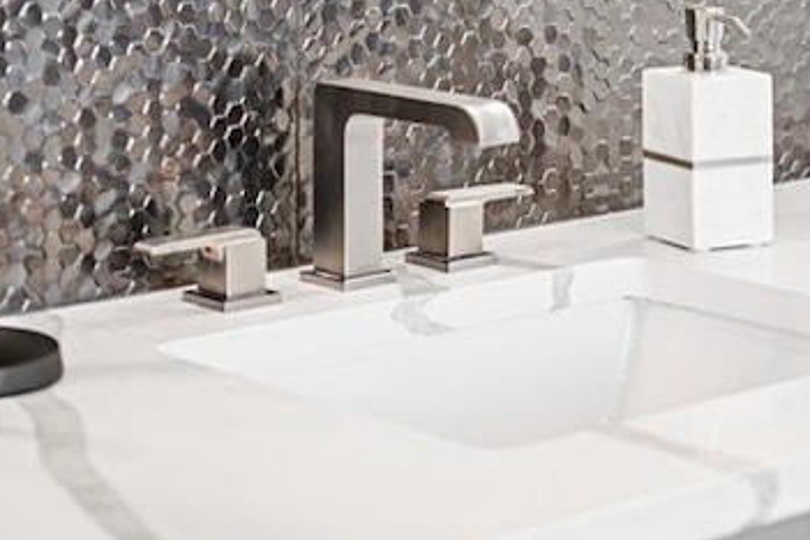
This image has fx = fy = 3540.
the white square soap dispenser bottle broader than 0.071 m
Yes.
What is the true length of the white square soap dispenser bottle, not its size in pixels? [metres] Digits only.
0.18
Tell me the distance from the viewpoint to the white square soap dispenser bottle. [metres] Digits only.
2.52
